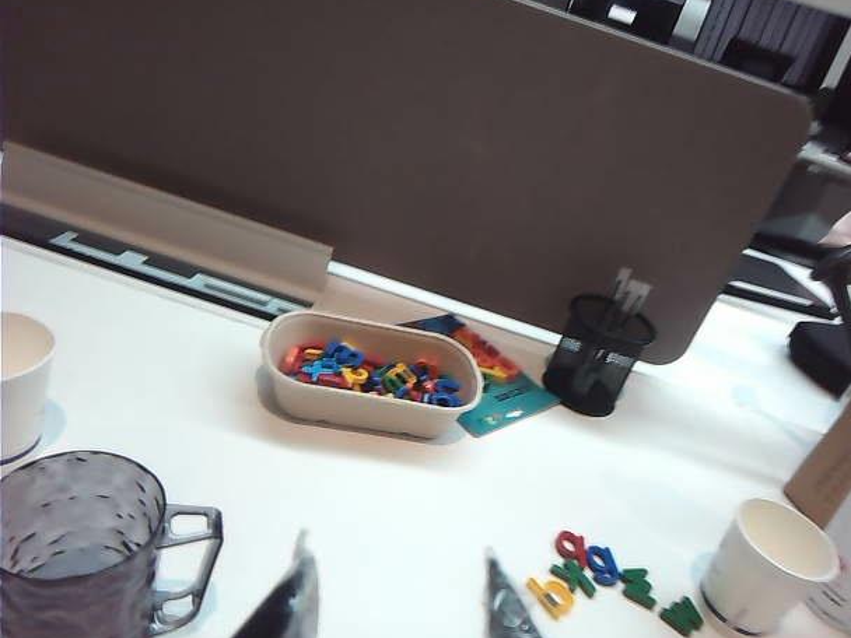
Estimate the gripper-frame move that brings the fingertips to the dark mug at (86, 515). left 18.9 cm, down 18.2 cm, forward 16.6 cm
